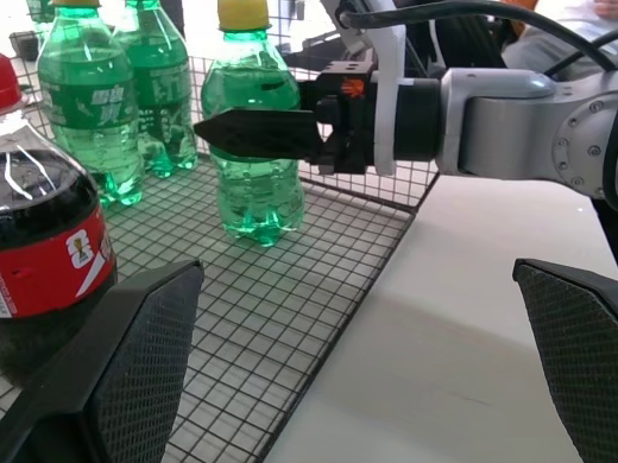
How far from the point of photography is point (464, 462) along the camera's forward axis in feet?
0.692

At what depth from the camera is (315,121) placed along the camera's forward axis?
0.258 m

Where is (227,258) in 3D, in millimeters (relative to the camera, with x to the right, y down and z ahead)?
(-56, 19, 326)

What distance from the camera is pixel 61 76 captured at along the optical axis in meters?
0.301

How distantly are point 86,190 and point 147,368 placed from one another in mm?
143

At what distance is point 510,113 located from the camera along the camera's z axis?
9.07 inches

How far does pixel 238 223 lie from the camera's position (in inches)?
12.98

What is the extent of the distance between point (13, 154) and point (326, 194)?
0.862 ft

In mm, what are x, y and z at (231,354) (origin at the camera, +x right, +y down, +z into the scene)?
(-43, 68, 258)

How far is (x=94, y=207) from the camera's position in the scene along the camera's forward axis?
0.646 feet

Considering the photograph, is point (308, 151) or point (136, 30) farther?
point (136, 30)

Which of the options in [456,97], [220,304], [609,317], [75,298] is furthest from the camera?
[220,304]

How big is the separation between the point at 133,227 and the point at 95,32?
136mm

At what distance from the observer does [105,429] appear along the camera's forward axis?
6.0cm

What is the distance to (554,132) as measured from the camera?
0.754 ft

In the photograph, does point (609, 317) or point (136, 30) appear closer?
point (609, 317)

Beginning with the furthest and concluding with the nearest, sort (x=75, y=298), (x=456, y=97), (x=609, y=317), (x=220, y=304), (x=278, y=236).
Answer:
(x=278, y=236) → (x=220, y=304) → (x=456, y=97) → (x=75, y=298) → (x=609, y=317)

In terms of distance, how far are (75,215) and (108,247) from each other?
0.097 ft

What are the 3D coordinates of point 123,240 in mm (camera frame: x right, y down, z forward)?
(-133, 6, 336)

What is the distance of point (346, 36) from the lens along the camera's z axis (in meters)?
0.260

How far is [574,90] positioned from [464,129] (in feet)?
0.183

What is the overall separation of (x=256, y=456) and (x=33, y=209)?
139mm

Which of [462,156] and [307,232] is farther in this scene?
[307,232]
